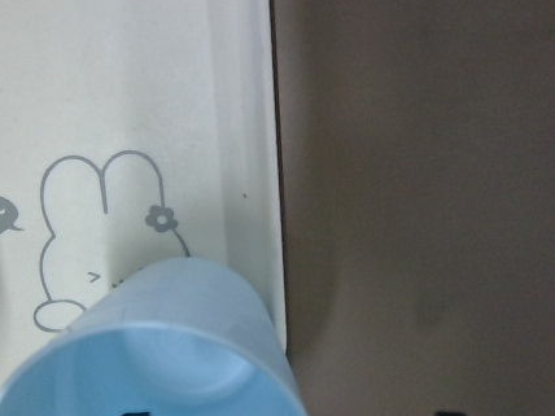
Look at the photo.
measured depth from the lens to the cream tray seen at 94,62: 19.3 centimetres
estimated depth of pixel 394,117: 20.1 centimetres
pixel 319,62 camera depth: 19.7 centimetres
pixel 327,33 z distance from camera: 19.5 centimetres
